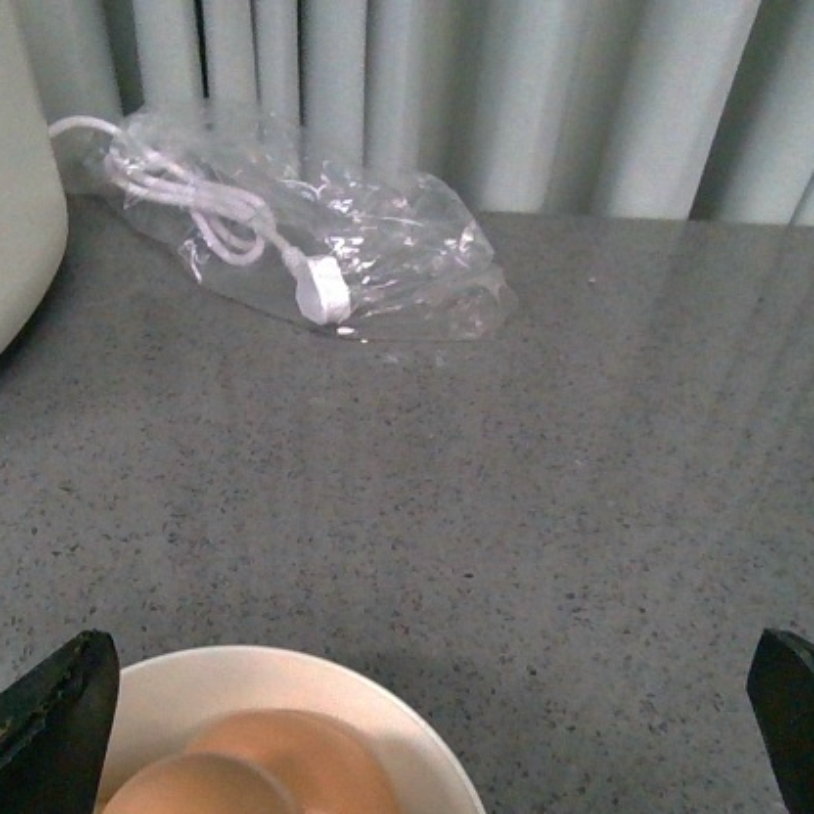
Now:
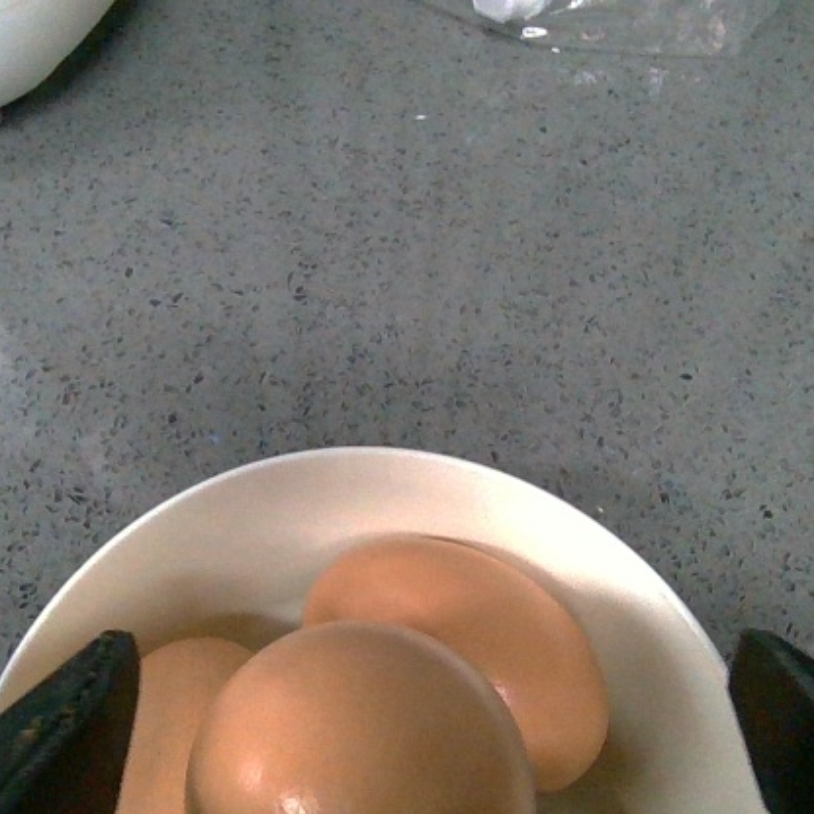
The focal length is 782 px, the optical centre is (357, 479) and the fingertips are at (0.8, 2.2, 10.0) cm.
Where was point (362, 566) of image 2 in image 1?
[219, 733]
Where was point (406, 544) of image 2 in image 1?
[253, 716]
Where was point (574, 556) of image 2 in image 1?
[374, 716]
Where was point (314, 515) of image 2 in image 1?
[184, 702]
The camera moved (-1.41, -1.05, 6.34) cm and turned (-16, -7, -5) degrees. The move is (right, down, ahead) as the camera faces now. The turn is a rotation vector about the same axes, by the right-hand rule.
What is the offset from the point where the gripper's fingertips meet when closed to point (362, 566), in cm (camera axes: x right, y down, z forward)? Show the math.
In image 1: (219, 733)
Lens distortion: small
Corrected for the turn = (219, 733) rotated by (16, 7, 5) degrees = (309, 496)
Disparity in y = 496 - 566 = -70 px
Pixels from centre = 496 - 479 = 17 px
Depth = (focal length * move down - pixels from centre * move ahead) / disparity = (782 * (-1.05) - 17 * 6.34) / (-70) = (-821.1 - 107.78) / (-70) = -928.88 / (-70) = 13.3 cm
Right of the camera = (x - centre x) * depth / focal length = (362 - 357) * 13.3 / 782 = 0.1 cm
Down from the camera = (y - centre y) * depth / focal length = (566 - 479) * 13.3 / 782 = 1.5 cm
Offset = (right, down, depth) - fingertips = (0.1, 1.5, 13.3) - (0.8, 2.2, 10.0) = (-0.7, -0.7, 3.3) cm
Between the fingers? no
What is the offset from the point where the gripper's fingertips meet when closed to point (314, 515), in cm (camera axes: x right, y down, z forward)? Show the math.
In image 1: (184, 702)
Lens distortion: small
Corrected for the turn = (184, 702) rotated by (16, 7, 5) degrees = (278, 465)
Disparity in y = 465 - 515 = -50 px
Pixels from centre = 465 - 479 = -14 px
Depth = (focal length * move down - pixels from centre * move ahead) / disparity = (782 * (-1.05) - (-14) * 6.34) / (-50) = (-821.1 - (-88.76)) / (-50) = -732.34 / (-50) = 14.6 cm
Right of the camera = (x - centre x) * depth / focal length = (314 - 357) * 14.6 / 782 = -0.8 cm
Down from the camera = (y - centre y) * depth / focal length = (515 - 479) * 14.6 / 782 = 0.7 cm
Offset = (right, down, depth) - fingertips = (-0.8, 0.7, 14.6) - (0.8, 2.2, 10.0) = (-1.6, -1.5, 4.6) cm
Between the fingers? no
